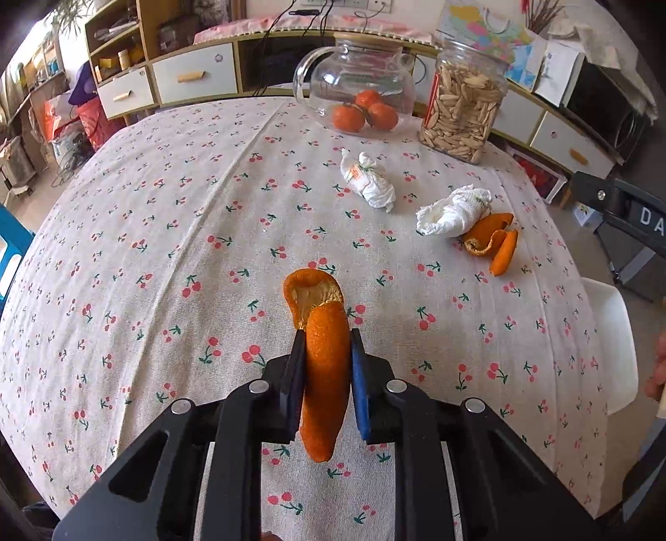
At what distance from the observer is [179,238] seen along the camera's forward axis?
179 millimetres

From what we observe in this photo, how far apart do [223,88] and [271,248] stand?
0.854 m

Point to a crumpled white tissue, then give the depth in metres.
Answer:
[453,210], 0.171 metres

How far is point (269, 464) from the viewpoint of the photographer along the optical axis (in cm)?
10.7

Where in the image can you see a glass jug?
[354, 97]

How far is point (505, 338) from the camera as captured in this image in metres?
0.151

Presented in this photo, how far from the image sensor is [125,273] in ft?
0.526

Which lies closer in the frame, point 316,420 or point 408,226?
point 316,420

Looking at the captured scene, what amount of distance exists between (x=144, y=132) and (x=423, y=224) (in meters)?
0.444

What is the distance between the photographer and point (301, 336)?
109 mm

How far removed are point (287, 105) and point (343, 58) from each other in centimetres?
12.9

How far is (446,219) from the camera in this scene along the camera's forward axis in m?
0.172

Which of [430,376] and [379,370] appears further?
[430,376]

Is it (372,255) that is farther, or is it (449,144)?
(449,144)

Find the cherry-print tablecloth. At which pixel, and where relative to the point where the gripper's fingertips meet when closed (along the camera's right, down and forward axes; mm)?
[166,249], offset (-127, -55, 43)

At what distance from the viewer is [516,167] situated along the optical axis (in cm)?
29.4

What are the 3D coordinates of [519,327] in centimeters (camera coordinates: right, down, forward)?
(14.9, 4.1, 15.5)

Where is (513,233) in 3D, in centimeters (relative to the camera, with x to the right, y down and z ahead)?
(14.9, -3.3, 16.5)

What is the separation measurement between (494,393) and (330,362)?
0.122m

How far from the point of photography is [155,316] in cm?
14.3
